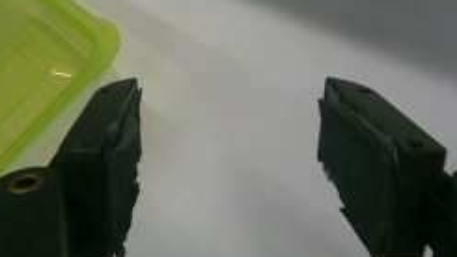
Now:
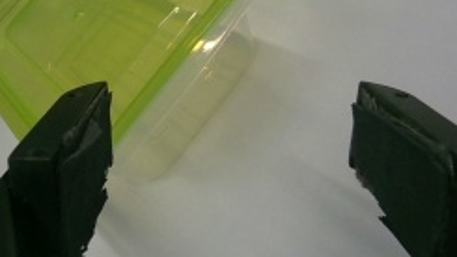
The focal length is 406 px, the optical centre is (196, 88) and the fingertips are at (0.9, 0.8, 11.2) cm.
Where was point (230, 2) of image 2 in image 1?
[94, 74]
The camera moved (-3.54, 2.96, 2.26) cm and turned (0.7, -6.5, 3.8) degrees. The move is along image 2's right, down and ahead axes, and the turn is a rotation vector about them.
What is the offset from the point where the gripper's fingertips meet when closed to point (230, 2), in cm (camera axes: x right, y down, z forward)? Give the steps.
In image 1: (94, 74)
Lens distortion: small
With the camera's turn undone = (94, 74) rotated by (-0.7, 6.5, -3.8) degrees = (141, 84)
Disparity in x = 141 − 230 = -89 px
Pixels from centre = 141 − 196 = -55 px
Depth = (focal length × move right − pixels from centre × move ahead) ÷ disparity = (406 × (-3.54) − (-55) × 2.26) ÷ (-89) = (-1437.24 − (-124.3)) ÷ (-89) = -1312.94 ÷ (-89) = 14.8 cm
Right of the camera = (x − centre x) × depth ÷ focal length = (230 − 196) × 14.8 ÷ 406 = 1.2 cm
Down from the camera = (y − centre y) × depth ÷ focal length = (2 − 88) × 14.8 ÷ 406 = -3.1 cm
Offset = (right, down, depth) − fingertips = (1.2, -3.1, 14.8) − (0.9, 0.8, 11.2) = (0.3, -3.9, 3.6) cm
Would the fingertips close on that exact spot? no
